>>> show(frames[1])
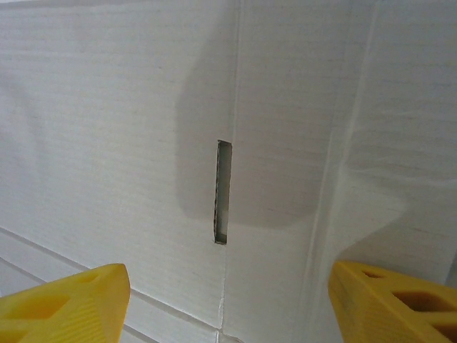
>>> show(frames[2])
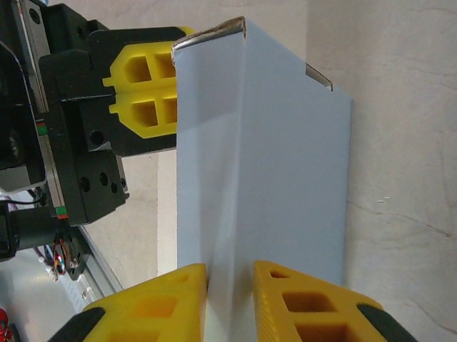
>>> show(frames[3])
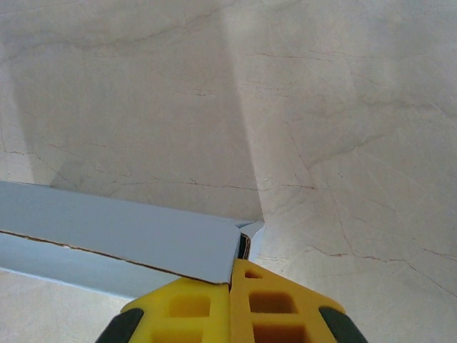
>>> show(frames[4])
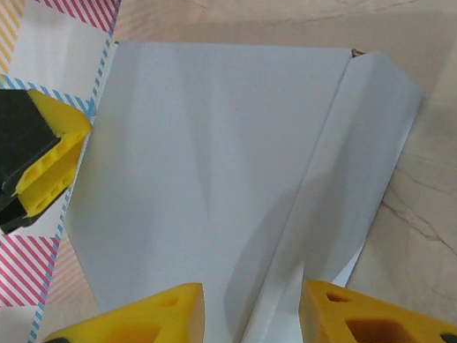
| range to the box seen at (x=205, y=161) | 128 millimetres. |
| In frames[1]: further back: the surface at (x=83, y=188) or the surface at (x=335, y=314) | The surface at (x=83, y=188). |
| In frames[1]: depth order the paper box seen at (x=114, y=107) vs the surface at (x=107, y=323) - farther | The paper box seen at (x=114, y=107). |
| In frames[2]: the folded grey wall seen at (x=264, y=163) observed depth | 103 millimetres. |
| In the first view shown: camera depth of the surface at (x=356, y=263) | 85 millimetres. |
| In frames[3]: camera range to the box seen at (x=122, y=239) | 85 millimetres. |
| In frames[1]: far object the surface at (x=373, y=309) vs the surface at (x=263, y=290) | The surface at (x=263, y=290). |
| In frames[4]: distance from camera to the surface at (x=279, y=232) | 96 millimetres. |
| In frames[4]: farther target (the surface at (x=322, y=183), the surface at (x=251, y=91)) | The surface at (x=251, y=91). |
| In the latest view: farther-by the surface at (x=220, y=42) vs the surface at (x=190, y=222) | 65 millimetres. |
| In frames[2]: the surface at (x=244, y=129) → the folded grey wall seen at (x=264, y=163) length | 17 millimetres. |
